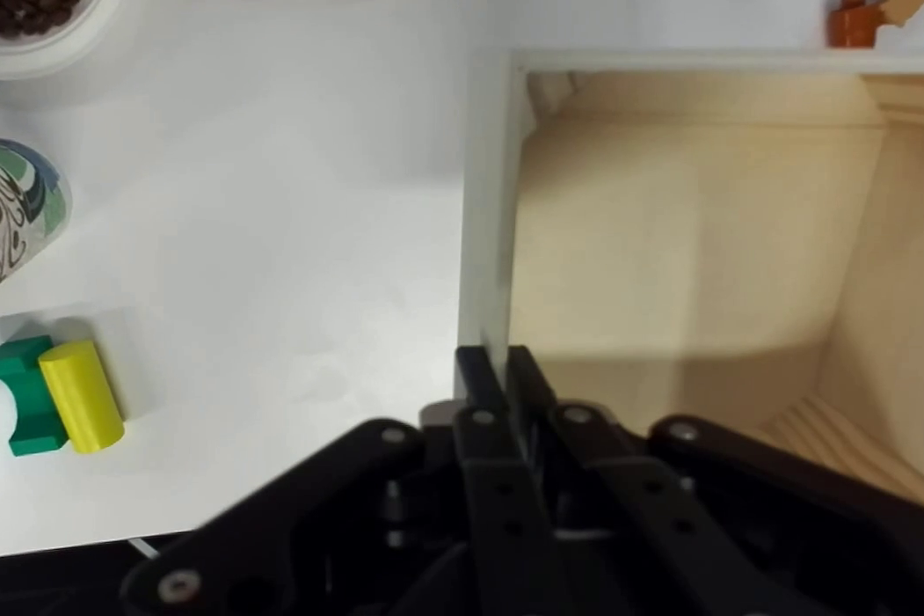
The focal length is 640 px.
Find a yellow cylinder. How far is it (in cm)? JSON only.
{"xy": [83, 399], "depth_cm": 36.1}
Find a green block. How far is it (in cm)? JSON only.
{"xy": [9, 363], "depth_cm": 35.5}
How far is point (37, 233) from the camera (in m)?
0.312
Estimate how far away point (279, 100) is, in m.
0.325
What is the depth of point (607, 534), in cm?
9.7
